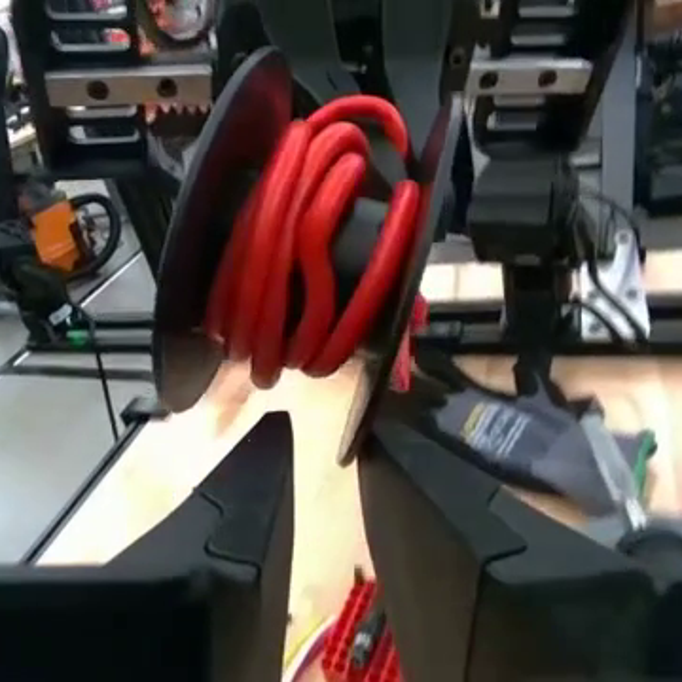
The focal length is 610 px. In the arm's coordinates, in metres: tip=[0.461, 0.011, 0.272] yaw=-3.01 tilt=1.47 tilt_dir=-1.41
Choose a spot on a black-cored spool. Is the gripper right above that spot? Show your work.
Black-cored spool: pixel (252, 107)
Where the gripper would land: (319, 439)
Gap right in the picture ≈ 0.000 m
Gap up in the picture ≈ 0.017 m
Picture right, in the arm's axes = (cos(yaw), sin(yaw)) = (cos(-3.01), sin(-3.01)) = (-0.991, -0.131)
Picture up, in the arm's axes = (-sin(yaw), cos(yaw)) = (0.131, -0.991)
Move = gap right × picture right + gap up × picture up = 0.000 × (-0.991, -0.131) + 0.017 × (0.131, -0.991) = (0.002, -0.017) m
New position = tip + move = (0.461, 0.011) + (0.002, -0.017) = (0.463, -0.006) m
Length of the move = √(0.002² + (-0.017)²) = 0.017 m
Lined up (within 0.02 m)? 0.017 < 0.02, so yes
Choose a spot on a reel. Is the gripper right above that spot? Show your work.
Reel: pixel (353, 281)
Where the gripper would land: (319, 439)
Gap right in the picture ≈ 0.011 m
Gap up in the picture ≈ 0.005 m
Picture right, in the arm's axes = (cos(yaw), sin(yaw)) = (cos(-3.01), sin(-3.01)) = (-0.991, -0.131)
Picture up, in the arm's axes = (-sin(yaw), cos(yaw)) = (0.131, -0.991)
Move = gap right × picture right + gap up × picture up = 0.011 × (-0.991, -0.131) + 0.005 × (0.131, -0.991) = (-0.010, -0.006) m
New position = tip + move = (0.461, 0.011) + (-0.010, -0.006) = (0.451, 0.005) m
Length of the move = √((-0.010)² + (-0.006)²) = 0.012 m
Lined up (within 0.02 m)? 0.012 < 0.02, so yes
